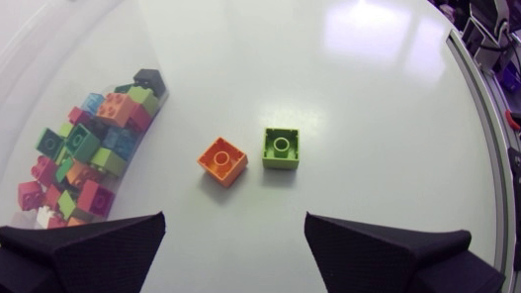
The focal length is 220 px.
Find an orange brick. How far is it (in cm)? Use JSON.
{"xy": [221, 160], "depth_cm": 20.3}
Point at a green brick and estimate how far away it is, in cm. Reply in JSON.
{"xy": [282, 148], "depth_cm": 20.4}
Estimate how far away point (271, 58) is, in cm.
27.0
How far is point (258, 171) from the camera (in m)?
0.208
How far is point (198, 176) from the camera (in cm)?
21.6
